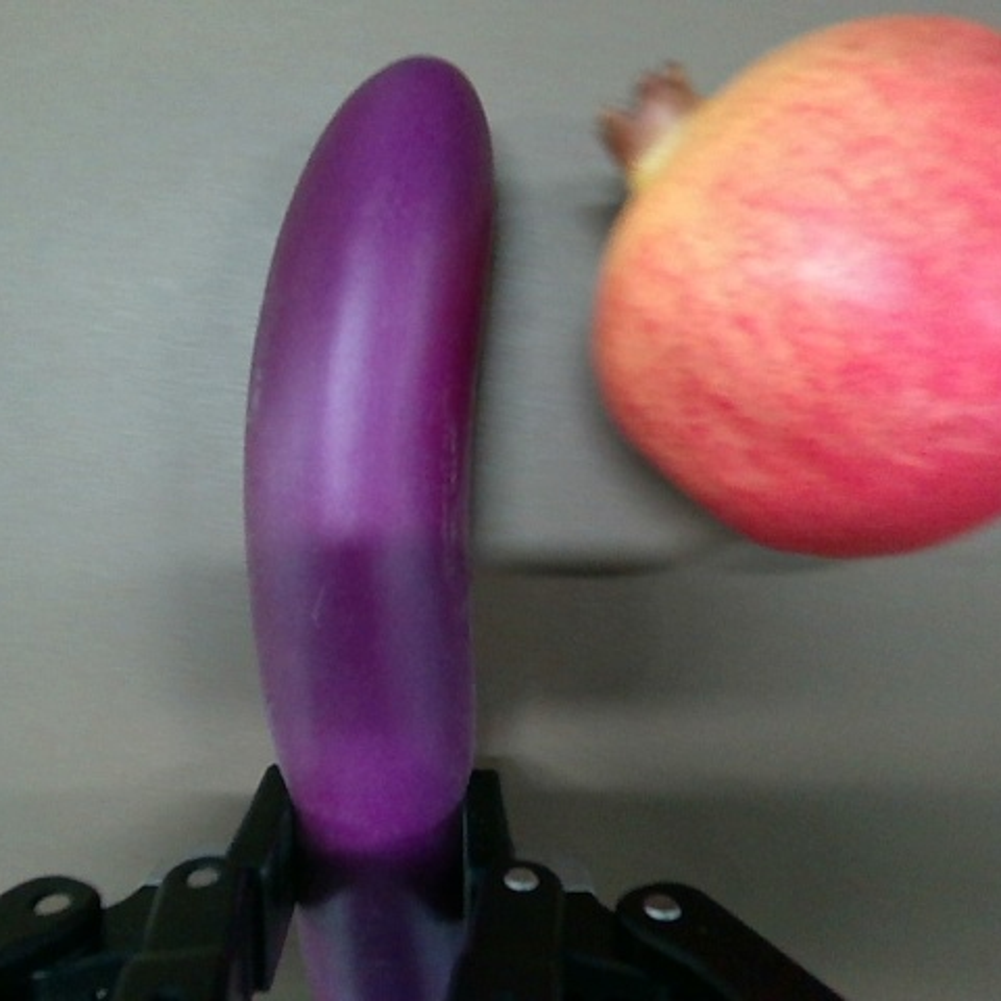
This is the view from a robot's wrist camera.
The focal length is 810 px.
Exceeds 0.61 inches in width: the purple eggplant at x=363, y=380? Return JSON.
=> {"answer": true}
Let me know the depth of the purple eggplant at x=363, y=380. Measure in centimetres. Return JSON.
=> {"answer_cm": 11.6}
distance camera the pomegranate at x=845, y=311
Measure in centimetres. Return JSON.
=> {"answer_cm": 9.7}
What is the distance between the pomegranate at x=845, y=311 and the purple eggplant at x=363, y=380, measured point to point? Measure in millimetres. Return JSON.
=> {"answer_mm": 63}
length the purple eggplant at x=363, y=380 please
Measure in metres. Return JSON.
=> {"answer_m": 0.125}
